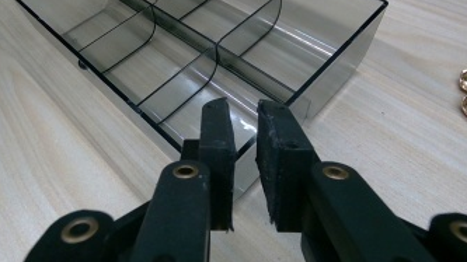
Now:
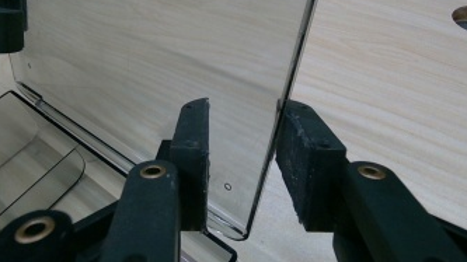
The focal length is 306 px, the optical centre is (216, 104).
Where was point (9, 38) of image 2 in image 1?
moved
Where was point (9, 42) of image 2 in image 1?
moved
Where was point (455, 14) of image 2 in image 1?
out of view
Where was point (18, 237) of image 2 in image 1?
on the gripper
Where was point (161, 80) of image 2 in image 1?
out of view
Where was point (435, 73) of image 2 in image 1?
out of view
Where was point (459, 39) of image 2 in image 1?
out of view
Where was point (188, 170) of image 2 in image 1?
on the gripper
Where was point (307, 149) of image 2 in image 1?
on the gripper
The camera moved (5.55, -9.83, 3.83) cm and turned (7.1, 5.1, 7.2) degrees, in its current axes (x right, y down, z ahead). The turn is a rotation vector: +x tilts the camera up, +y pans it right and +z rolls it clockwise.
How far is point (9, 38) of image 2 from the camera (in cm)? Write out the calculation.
Same point in image 1: it moved, so can't triangulate
Depth ≈ 15.7 cm
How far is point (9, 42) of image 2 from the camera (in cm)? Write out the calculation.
Same point in image 1: it moved, so can't triangulate
Depth ≈ 15.8 cm
